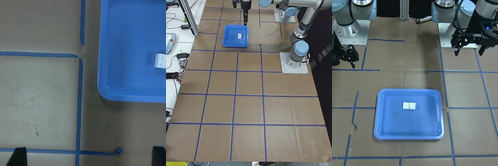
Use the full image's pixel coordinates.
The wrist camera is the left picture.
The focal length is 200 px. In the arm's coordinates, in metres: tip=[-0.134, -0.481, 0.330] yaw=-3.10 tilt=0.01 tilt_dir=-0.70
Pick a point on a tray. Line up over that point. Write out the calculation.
Tray: at (109, 93)
Going straight down, the gripper lands at: (81, 86)
Error right in the picture ≈ 0.063 m
Error up in the picture ≈ -0.013 m
Picture right, in the arm's axes = (cos(yaw), sin(yaw)) = (cos(-3.10), sin(-3.10)) = (-0.999, -0.042)
Picture up, in the arm's axes = (-sin(yaw), cos(yaw)) = (0.042, -0.999)
Move = error right × picture right + error up × picture up = 0.063 × (-0.999, -0.042) + (-0.013) × (0.042, -0.999) = (-0.063, 0.010) m
Goal = tip + move = (-0.134, -0.481) + (-0.063, 0.010) = (-0.197, -0.471) m
Length of the move = √((-0.063)² + 0.010²) = 0.064 m
Lined up already (within 0.02 m)? 0.064 ≥ 0.02, so no
